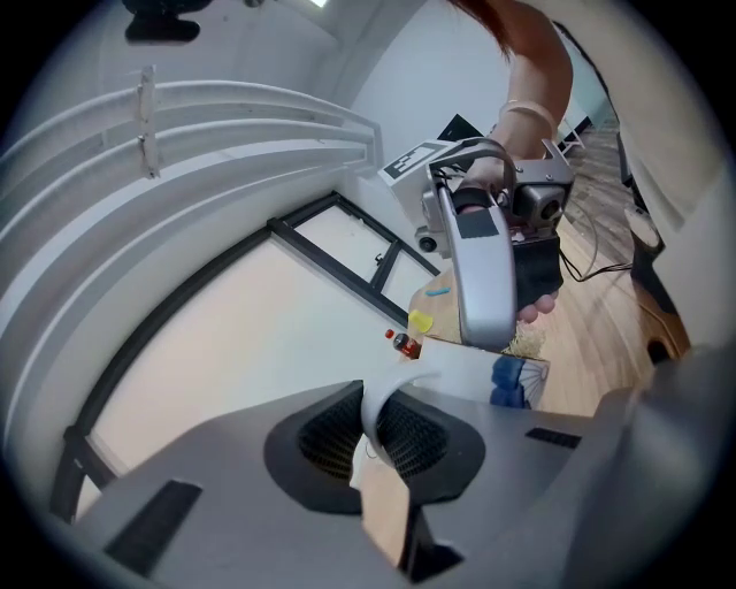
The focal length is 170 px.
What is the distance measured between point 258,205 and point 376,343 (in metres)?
1.09

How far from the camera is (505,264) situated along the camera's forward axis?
0.06 metres

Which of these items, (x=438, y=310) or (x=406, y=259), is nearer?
(x=438, y=310)

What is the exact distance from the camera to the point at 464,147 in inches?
3.46

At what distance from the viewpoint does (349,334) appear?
1000mm

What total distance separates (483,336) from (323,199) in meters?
1.69

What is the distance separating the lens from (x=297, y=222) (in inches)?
46.05

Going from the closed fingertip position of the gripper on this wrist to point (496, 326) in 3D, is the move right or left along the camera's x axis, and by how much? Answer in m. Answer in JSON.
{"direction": "right", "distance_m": 0.048}

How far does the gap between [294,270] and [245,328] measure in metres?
0.46

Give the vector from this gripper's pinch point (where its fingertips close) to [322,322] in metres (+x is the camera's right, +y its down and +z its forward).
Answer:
(-0.252, 0.092, 0.850)

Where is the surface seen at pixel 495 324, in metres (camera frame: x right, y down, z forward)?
(0.055, 0.012, 0.064)

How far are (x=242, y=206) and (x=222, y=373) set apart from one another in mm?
822

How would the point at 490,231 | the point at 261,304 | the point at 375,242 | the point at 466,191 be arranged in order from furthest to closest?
the point at 375,242 → the point at 261,304 → the point at 466,191 → the point at 490,231

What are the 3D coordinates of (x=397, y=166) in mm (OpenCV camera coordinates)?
(27, -112, 127)

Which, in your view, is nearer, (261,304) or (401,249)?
(261,304)

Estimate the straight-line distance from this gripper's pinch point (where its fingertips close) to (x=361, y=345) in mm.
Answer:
923

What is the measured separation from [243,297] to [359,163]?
1.75m

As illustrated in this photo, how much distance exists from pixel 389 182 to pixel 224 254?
1049 mm

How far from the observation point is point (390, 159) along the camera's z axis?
165.3cm

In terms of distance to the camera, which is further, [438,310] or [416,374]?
[438,310]

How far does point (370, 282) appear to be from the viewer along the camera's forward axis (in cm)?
122.1

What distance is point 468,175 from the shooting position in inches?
4.06

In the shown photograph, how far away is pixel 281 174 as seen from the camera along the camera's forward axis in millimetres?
982

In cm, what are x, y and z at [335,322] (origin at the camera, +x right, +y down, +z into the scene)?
(-17.8, 15.0, 99.6)

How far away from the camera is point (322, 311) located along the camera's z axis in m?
1.00

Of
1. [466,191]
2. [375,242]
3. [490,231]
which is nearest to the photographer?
[490,231]

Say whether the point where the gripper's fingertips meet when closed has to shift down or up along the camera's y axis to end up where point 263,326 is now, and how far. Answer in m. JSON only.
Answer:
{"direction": "down", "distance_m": 0.092}
